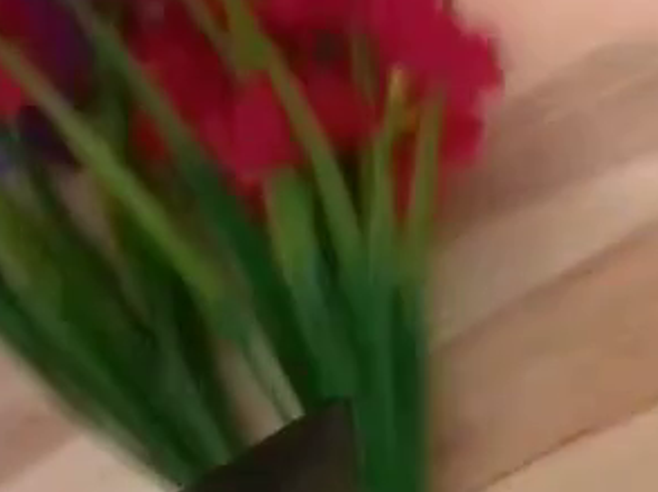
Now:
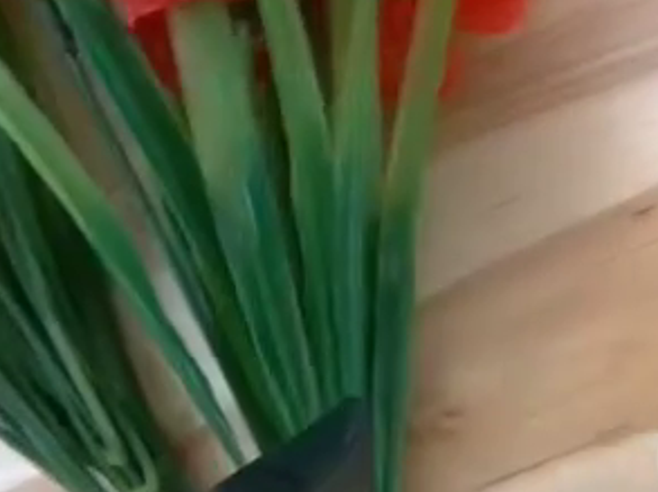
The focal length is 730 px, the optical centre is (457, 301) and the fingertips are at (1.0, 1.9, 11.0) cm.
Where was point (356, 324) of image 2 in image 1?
[395, 366]
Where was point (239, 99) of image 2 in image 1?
[303, 225]
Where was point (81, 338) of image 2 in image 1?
[205, 391]
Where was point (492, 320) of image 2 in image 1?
[486, 359]
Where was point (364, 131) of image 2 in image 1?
[384, 239]
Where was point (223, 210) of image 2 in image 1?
[301, 295]
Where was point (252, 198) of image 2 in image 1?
[317, 286]
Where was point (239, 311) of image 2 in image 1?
[308, 364]
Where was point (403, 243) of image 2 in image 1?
[416, 310]
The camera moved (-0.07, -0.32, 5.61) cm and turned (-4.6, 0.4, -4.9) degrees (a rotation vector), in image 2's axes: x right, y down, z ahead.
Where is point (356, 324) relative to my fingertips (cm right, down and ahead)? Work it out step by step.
Match in image 1: (395, 366)
Lens distortion: small
Corrected for the turn = (395, 366) rotated by (4.6, -0.4, 4.9) degrees = (387, 302)
Shift in x = 387 - 356 = 31 px
Pixels from centre = 387 - 457 = -70 px
Depth = (focal length · move right - pixels from centre · move ahead) / shift = (730 · (-0.07) - (-70) · 5.61) / 31 = (-51.1 - (-392.7)) / 31 = 341.6 / 31 = 11.0 cm
Right of the camera = (x - centre x) · depth / focal length = (356 - 457) · 11.0 / 730 = -1.5 cm
Down from the camera = (y - centre y) · depth / focal length = (324 - 301) · 11.0 / 730 = 0.3 cm
From the fingertips = (right, down, depth) - fingertips = (-1.5, 0.3, 11.0) - (1.0, 1.9, 11.0) = (-2.5, -1.6, 0.0) cm
Between the fingers? maybe
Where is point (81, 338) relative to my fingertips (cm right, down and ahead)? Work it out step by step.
Match in image 1: (205, 391)
Lens distortion: small
Corrected for the turn = (205, 391) rotated by (4.6, -0.4, 4.9) degrees = (196, 310)
Shift in x = 196 - 81 = 115 px
Pixels from centre = 196 - 457 = -261 px
Depth = (focal length · move right - pixels from centre · move ahead) / shift = (730 · (-0.07) - (-261) · 5.61) / 115 = (-51.1 - (-1464.21)) / 115 = 1413.11 / 115 = 12.3 cm
Right of the camera = (x - centre x) · depth / focal length = (81 - 457) · 12.3 / 730 = -6.3 cm
Down from the camera = (y - centre y) · depth / focal length = (338 - 301) · 12.3 / 730 = 0.6 cm
From the fingertips = (right, down, depth) - fingertips = (-6.3, 0.6, 12.3) - (1.0, 1.9, 11.0) = (-7.3, -1.3, 1.3) cm
Between the fingers? no
